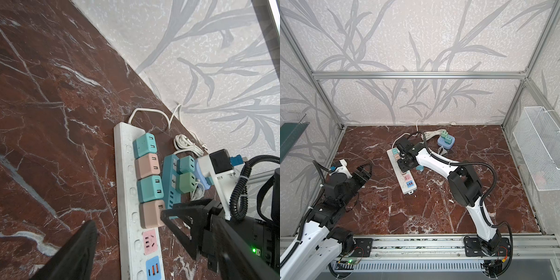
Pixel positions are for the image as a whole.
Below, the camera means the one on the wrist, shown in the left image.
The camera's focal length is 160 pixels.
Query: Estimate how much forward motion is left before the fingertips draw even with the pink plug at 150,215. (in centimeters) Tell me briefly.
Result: Close to 13.1 cm.
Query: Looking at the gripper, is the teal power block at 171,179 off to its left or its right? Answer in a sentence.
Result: I'm going with right.
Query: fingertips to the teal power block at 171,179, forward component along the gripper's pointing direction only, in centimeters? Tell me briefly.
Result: Approx. 26.6 cm.
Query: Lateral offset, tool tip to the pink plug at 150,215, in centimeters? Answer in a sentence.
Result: It's 0.6 cm left.
